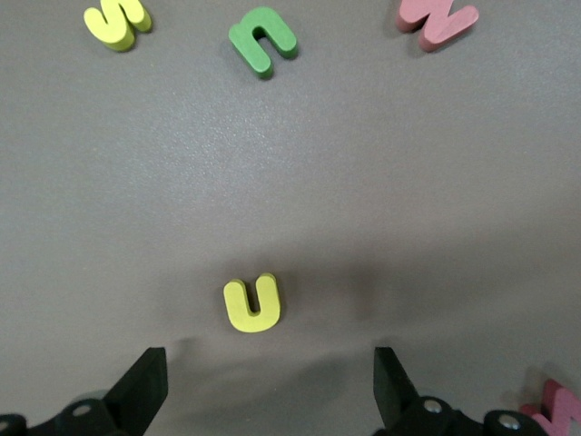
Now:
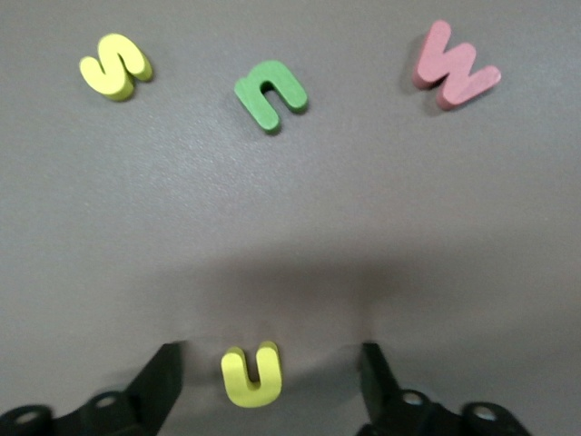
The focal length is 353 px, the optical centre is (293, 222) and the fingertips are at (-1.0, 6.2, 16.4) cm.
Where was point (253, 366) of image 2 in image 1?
[253, 296]
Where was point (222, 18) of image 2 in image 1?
out of view
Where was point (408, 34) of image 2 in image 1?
out of view
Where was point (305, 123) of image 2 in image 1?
[296, 68]
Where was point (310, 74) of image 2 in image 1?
[300, 21]
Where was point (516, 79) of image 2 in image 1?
[494, 18]
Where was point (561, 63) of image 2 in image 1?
[538, 3]
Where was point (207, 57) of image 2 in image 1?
[202, 8]
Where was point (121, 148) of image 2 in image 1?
[125, 95]
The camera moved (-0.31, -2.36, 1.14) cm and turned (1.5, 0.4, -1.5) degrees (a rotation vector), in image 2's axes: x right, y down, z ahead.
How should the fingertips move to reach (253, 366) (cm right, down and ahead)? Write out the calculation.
Same point in image 1: (253, 296)
Lens distortion: small
Corrected for the turn = (253, 296) rotated by (-1.5, -0.4, 1.5) degrees = (248, 305)
Shift in y = 305 - 366 = -61 px
Pixels from centre = 305 - 222 = 83 px
Depth = (focal length * move down - pixels from centre * move ahead) / shift = (353 * (-2.36) - 83 * 1.14) / (-61) = (-833.08 - 94.62) / (-61) = -927.7 / (-61) = 15.2 cm
Right of the camera = (x - centre x) * depth / focal length = (253 - 293) * 15.2 / 353 = -1.7 cm
Down from the camera = (y - centre y) * depth / focal length = (366 - 222) * 15.2 / 353 = 6.2 cm
Offset = (right, down, depth) - fingertips = (-1.7, 6.2, 15.2) - (-1.0, 6.2, 16.4) = (-0.7, 0.0, -1.2) cm
Would closing now pinch that exact spot? yes
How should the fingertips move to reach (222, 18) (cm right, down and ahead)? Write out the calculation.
Same point in image 1: out of view, so can't triangulate
Depth ≈ 14.7 cm
Right of the camera = (x - centre x) * depth / focal length = (222 - 293) * 14.7 / 353 = -3.0 cm
Down from the camera = (y - centre y) * depth / focal length = (18 - 222) * 14.7 / 353 = -8.5 cm
Offset = (right, down, depth) - fingertips = (-3.0, -8.5, 14.7) - (-1.0, 6.2, 16.4) = (-2.0, -14.7, -1.7) cm
Would closing now pinch that exact spot? no
